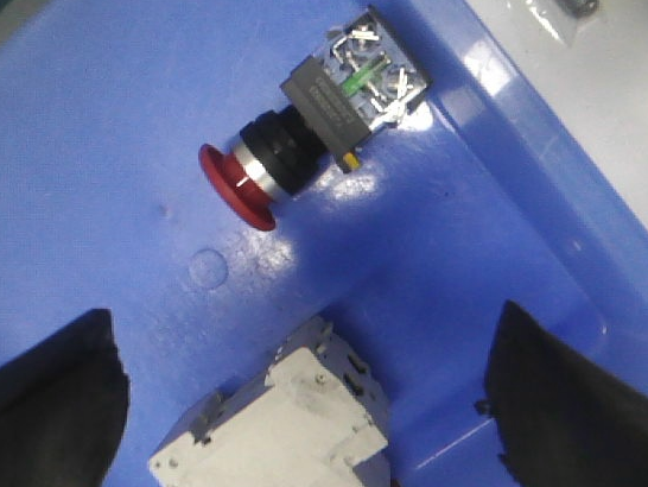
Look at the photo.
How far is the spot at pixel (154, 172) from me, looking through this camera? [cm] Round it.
23 centimeters.

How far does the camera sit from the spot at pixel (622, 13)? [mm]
202 millimeters.

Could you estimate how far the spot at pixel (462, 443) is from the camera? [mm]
226 millimeters.

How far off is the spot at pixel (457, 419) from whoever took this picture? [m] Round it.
0.23 meters.

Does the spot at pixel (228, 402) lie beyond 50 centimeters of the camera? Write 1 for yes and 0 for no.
0

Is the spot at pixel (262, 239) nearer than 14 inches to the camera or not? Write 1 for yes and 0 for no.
1

